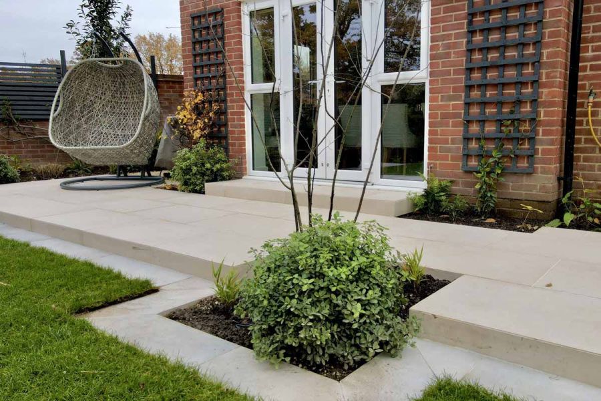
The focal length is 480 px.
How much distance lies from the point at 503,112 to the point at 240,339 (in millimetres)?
2824

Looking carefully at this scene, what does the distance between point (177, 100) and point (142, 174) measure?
2281 mm

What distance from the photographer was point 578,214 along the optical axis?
373 cm

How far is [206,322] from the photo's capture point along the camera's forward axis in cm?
216

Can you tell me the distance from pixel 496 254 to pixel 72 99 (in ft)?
18.7

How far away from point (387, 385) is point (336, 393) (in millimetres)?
175

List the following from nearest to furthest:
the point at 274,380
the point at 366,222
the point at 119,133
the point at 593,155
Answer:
1. the point at 274,380
2. the point at 366,222
3. the point at 593,155
4. the point at 119,133

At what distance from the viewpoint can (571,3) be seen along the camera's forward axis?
3.66m

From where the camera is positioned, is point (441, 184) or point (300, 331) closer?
point (300, 331)

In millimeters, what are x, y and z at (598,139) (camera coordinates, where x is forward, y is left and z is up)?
(3682, -2267, 465)

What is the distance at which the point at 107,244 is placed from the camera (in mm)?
3342

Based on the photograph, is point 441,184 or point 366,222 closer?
point 366,222

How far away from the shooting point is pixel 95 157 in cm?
581

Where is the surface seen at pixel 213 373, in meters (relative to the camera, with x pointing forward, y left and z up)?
(1.67, 0.30, -0.60)

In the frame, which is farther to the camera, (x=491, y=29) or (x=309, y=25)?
(x=309, y=25)

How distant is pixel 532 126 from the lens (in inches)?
143

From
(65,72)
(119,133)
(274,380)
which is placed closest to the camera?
(274,380)

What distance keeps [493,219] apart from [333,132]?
1.91 metres

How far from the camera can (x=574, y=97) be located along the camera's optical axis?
3.60 metres

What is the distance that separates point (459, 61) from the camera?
3.95 m

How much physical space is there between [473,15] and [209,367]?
3.39 metres

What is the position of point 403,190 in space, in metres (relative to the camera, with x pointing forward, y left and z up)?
(4.49, -0.96, 0.10)

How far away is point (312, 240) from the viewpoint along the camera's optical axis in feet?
6.11
